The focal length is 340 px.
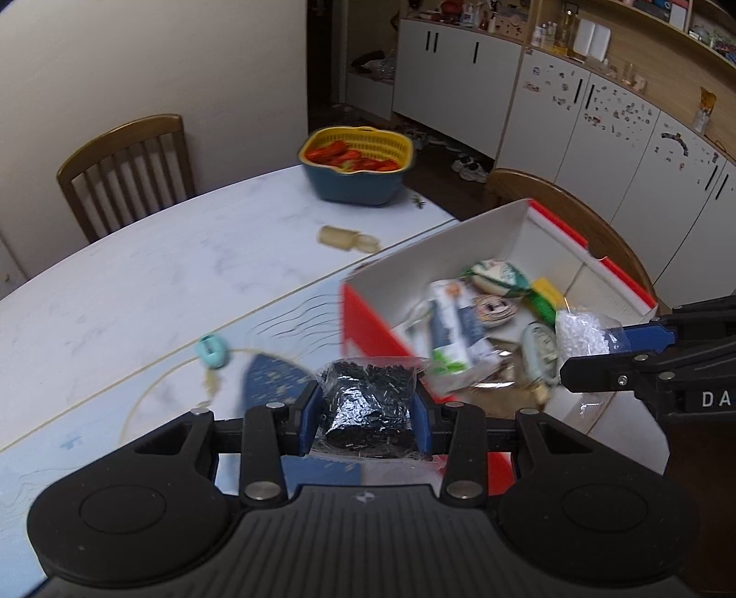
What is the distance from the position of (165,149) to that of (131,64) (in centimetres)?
34.0

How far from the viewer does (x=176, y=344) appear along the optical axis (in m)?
0.350

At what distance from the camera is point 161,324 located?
36.5cm

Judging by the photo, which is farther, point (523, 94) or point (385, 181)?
point (523, 94)

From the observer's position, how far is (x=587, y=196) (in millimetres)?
1550

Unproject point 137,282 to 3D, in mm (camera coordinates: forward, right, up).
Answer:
(404, -315, 33)

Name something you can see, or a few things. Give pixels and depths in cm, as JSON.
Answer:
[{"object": "marble table", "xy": [138, 285], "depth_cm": 40.1}, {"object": "tan cylinder", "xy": [342, 238], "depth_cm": 45.8}, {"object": "blue patterned mat", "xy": [271, 382], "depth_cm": 33.1}, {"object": "wooden chair", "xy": [124, 170], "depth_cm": 87.4}]

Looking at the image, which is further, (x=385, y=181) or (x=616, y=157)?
(x=616, y=157)

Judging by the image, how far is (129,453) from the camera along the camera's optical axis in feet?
0.204

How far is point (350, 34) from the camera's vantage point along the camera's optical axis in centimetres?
230.2

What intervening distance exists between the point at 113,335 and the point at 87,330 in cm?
5.2

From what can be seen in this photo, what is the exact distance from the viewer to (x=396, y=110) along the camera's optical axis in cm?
240.0

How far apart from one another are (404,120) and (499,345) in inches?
104.50

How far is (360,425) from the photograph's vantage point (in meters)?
0.127

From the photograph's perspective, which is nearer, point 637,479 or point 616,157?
point 637,479

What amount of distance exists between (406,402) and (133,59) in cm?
121.9

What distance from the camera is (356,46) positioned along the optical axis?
7.899 feet

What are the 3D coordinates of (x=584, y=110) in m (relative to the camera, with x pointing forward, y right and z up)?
(1.299, 1.143, 1.019)
